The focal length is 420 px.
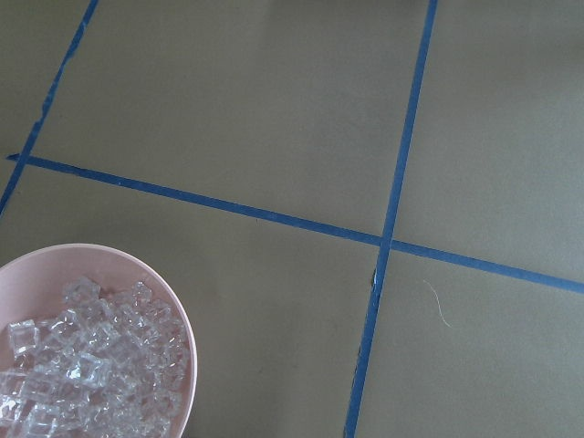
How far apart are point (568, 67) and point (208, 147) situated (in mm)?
421

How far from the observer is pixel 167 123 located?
0.470m

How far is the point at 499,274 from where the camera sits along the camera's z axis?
42.3 cm

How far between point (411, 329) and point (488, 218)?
0.468 ft

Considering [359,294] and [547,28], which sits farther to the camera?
[547,28]

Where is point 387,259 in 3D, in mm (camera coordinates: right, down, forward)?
(95, 43, 428)

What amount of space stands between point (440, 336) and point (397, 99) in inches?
10.14

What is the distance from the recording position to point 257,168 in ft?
1.494

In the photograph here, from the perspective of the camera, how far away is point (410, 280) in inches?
16.62

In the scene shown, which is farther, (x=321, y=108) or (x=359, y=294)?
(x=321, y=108)

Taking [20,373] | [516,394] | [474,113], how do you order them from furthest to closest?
[474,113] > [516,394] > [20,373]

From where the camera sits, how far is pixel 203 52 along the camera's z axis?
1.620ft

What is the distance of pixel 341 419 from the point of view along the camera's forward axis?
1.279 feet

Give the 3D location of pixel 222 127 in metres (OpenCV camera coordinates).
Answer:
(-0.079, -0.100, 0.469)

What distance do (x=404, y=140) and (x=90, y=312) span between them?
358mm

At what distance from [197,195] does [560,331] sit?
15.24 inches

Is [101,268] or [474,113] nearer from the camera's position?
[101,268]

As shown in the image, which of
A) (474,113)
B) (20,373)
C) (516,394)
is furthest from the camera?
(474,113)

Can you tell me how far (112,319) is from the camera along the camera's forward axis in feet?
1.232

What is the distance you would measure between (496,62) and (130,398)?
0.517m

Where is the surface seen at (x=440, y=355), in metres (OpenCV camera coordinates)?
(0.141, 0.132, 0.403)

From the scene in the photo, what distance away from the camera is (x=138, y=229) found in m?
0.439

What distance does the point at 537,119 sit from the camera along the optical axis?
1.533ft
